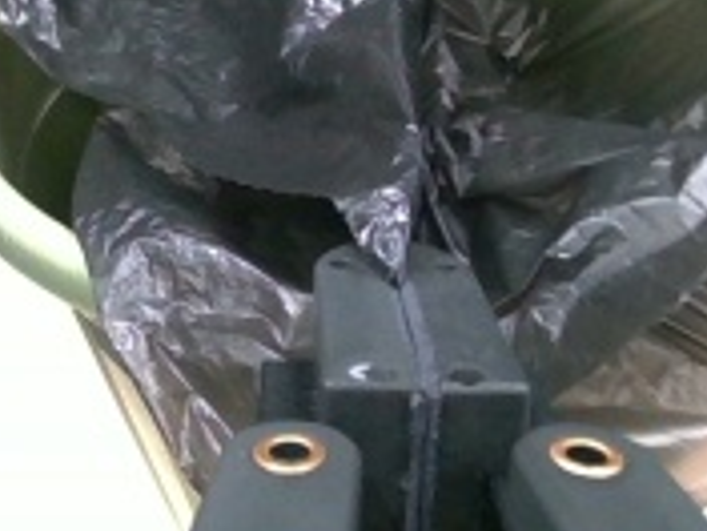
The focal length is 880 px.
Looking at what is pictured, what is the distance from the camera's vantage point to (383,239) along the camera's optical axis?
98 mm

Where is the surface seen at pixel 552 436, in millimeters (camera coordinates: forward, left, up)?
(75, -17, -14)

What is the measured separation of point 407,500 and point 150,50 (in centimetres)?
8.1

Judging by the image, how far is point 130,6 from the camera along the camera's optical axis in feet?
0.44

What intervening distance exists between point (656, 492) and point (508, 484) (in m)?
0.01

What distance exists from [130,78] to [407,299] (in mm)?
60

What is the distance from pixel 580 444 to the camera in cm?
7.4

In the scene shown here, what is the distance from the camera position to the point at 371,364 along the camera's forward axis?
80 mm

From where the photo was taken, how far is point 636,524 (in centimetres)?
6.4

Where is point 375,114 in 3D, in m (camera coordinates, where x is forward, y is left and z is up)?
(0.108, -0.003, 0.019)

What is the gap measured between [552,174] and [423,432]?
5.9 cm

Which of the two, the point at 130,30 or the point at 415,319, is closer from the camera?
the point at 415,319

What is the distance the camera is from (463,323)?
0.282ft

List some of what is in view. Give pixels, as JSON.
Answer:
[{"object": "bag", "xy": [492, 26]}, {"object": "bin", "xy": [18, 166]}]

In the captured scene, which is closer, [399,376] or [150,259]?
[399,376]

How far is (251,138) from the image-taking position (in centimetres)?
11.5

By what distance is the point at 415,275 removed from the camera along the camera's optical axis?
9.5cm
